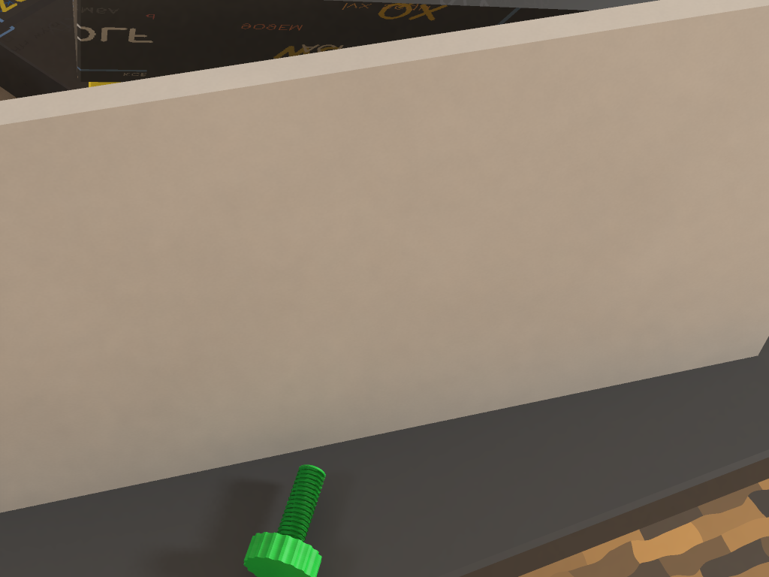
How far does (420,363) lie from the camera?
0.312 meters

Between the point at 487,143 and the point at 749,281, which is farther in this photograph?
the point at 749,281

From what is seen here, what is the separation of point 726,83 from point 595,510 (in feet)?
0.514

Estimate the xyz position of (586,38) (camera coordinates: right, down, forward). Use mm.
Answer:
(47, -58, 217)

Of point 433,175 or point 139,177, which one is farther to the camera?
point 433,175

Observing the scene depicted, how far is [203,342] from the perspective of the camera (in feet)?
0.903

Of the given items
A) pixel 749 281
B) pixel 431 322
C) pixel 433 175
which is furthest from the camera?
pixel 749 281

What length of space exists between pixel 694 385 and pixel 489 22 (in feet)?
0.575

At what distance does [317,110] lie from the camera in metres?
0.215

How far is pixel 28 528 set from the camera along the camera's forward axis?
1.059ft

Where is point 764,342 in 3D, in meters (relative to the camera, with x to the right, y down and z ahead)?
(0.146, 0.021, 0.356)

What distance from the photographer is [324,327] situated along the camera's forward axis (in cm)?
28.3

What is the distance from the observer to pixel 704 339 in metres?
0.343

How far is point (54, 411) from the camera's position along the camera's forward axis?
28.6 cm

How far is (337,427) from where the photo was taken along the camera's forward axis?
333 mm

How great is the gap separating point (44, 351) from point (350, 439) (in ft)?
0.399

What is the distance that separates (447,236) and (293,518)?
0.367 ft

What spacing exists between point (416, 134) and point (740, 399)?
19.4 cm

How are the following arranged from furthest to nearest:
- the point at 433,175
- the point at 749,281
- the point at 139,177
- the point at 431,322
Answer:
the point at 749,281 → the point at 431,322 → the point at 433,175 → the point at 139,177

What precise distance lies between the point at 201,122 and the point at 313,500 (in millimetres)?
151

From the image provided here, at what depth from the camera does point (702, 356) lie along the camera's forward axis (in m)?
0.353

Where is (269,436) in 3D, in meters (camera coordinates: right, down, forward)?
(-0.041, 0.052, 0.327)
